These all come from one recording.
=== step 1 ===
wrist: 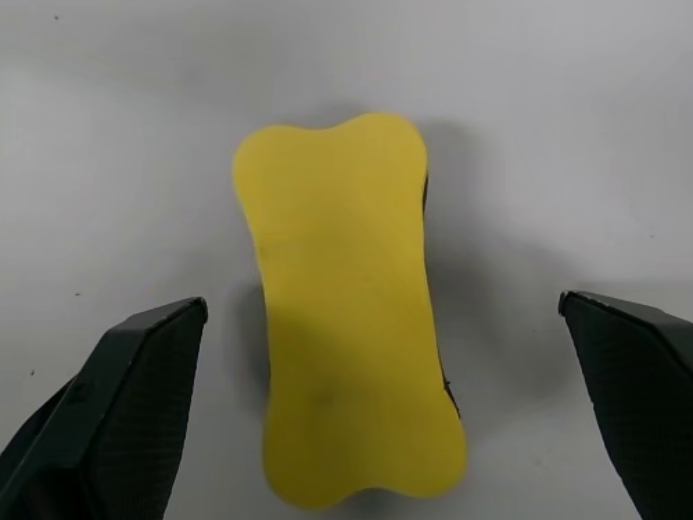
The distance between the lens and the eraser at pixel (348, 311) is 0.096 meters.
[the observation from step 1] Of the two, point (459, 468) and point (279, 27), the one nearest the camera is point (459, 468).
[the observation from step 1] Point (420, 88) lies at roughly 0.123 meters from the camera.
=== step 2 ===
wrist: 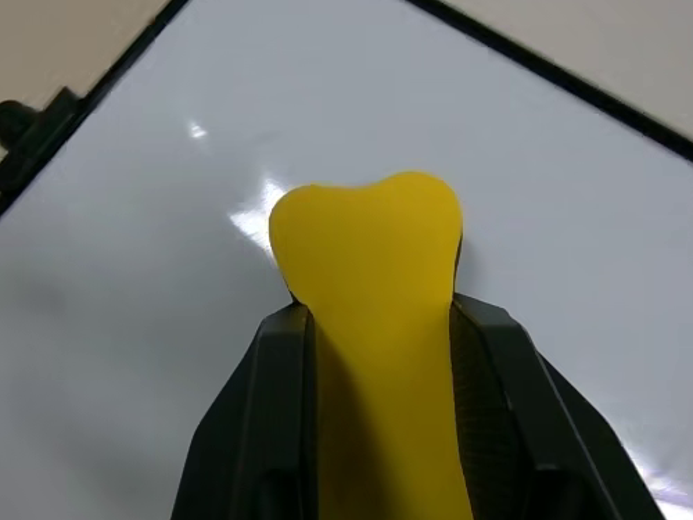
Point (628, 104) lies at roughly 0.128 meters from the camera.
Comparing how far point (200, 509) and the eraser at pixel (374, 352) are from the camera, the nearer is point (200, 509).
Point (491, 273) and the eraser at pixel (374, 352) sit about 0.037 meters from each other.
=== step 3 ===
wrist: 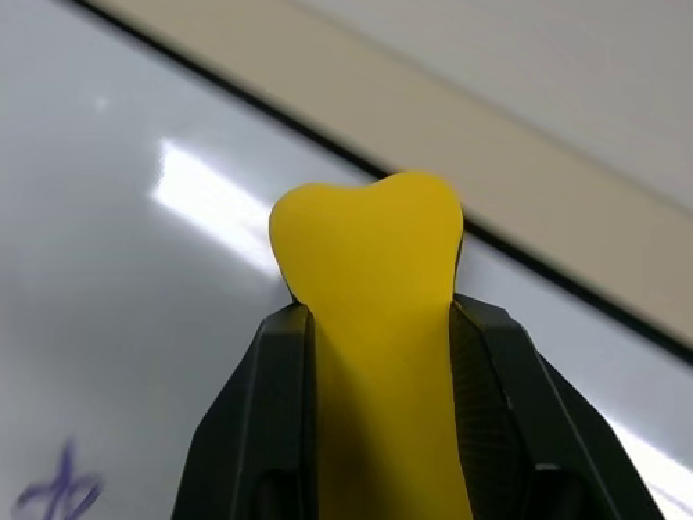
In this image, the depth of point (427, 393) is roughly 0.094 meters.
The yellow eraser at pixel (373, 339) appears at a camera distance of 0.095 meters.
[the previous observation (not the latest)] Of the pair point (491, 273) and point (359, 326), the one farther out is point (491, 273).
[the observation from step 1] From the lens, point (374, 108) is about 0.122 meters away.
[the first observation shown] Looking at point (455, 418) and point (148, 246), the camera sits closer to point (455, 418).
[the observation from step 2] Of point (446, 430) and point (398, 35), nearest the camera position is point (446, 430).
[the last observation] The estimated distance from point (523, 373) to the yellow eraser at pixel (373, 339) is 0.029 meters.
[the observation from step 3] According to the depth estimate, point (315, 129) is 0.135 meters from the camera.
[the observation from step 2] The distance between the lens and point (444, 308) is 0.097 meters.
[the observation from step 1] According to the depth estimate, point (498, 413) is 0.107 meters from the camera.
